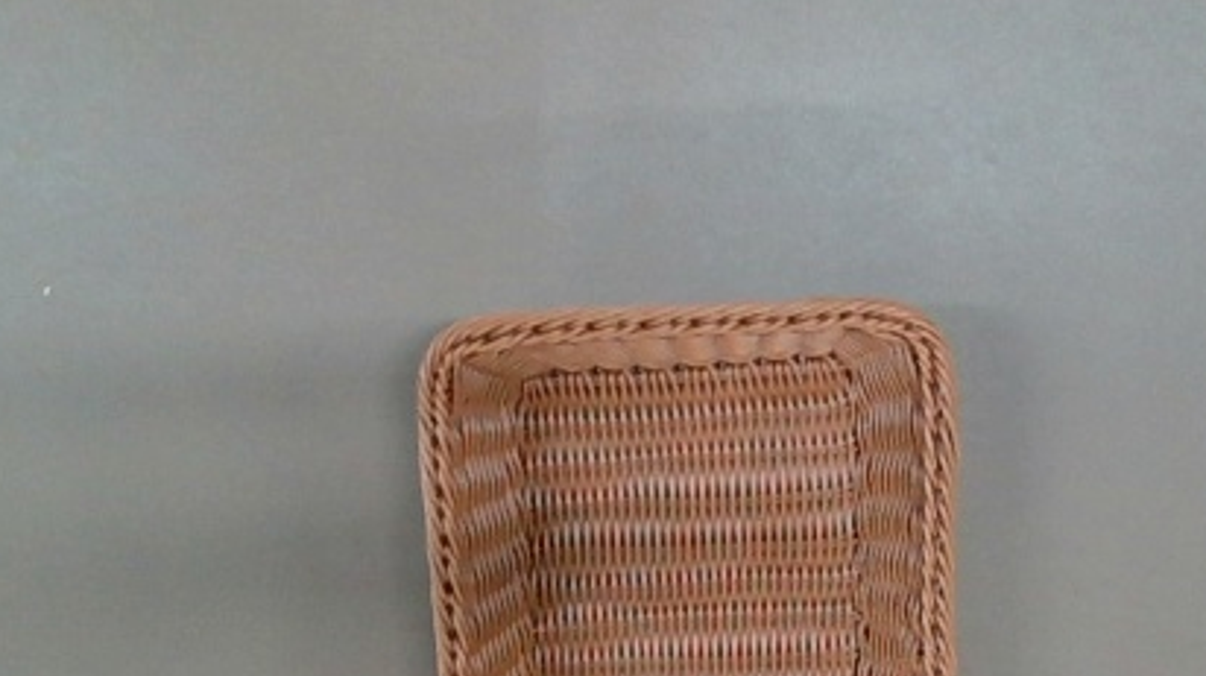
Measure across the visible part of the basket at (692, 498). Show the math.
Physical size ≈ 24.2 cm
Edges: (441, 660), (952, 634)
Size in pixels = √((952 - 441)² + (660 - 634)²) = 512 px
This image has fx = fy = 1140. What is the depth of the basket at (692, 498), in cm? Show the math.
Depth = focal length · physical size / size in pixels = 1140 · 24.2 / 512 = 53.9 cm
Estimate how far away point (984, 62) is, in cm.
55.4
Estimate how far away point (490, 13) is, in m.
0.544
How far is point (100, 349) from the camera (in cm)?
56.3
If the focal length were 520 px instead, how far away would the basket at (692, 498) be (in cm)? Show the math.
Depth = focal length · physical size / size in pixels = 520 · 24.2 / 512 = 24.6 cm
